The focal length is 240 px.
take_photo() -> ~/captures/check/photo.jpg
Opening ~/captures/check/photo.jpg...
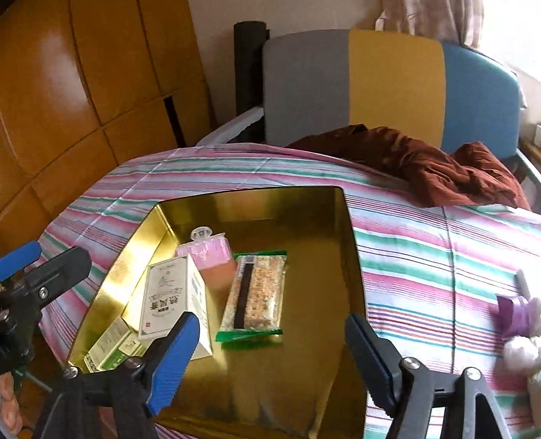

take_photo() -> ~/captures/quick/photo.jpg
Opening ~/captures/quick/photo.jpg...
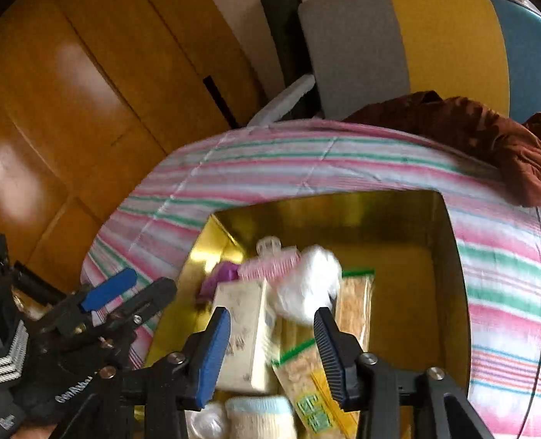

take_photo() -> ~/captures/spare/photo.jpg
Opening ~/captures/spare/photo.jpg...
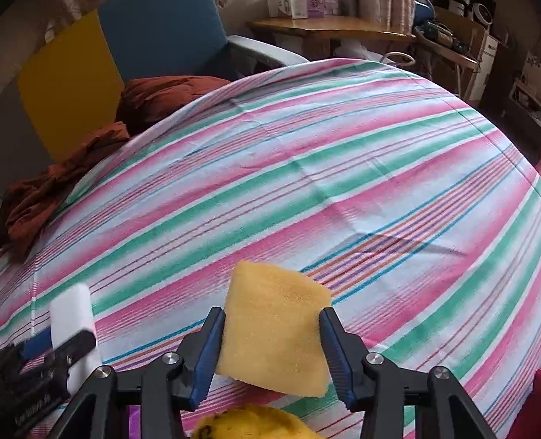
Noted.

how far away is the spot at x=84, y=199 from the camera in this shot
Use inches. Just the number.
9.8
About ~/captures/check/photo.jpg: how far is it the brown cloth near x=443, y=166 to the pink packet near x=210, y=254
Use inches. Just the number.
15.3
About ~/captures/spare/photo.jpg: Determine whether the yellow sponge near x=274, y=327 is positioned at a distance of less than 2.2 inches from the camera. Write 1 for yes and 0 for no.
0
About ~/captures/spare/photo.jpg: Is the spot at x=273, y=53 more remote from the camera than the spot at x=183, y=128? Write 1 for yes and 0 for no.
1
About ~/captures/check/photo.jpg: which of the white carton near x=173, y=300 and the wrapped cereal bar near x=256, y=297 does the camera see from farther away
wrapped cereal bar
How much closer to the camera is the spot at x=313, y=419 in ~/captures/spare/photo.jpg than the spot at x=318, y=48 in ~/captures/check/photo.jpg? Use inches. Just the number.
26.0
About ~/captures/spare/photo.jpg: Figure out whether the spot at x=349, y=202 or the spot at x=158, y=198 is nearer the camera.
spot at x=349, y=202
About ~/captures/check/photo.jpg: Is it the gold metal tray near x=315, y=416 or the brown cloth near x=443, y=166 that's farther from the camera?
brown cloth
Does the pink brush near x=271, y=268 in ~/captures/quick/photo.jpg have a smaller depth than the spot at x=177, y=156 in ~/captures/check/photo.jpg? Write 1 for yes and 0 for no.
1
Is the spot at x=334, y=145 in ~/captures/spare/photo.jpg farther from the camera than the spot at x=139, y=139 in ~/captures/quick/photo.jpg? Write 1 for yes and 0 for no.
0
